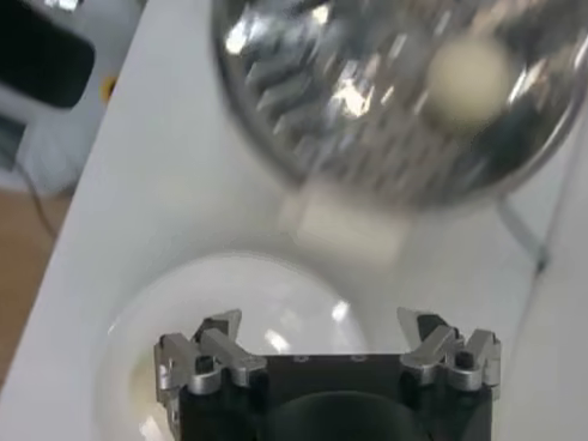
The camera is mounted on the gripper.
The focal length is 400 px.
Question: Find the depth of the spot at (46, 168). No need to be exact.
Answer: about 36 inches

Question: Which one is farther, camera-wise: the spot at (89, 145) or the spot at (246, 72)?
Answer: the spot at (89, 145)

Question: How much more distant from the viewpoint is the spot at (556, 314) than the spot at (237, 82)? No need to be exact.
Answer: about 7 inches

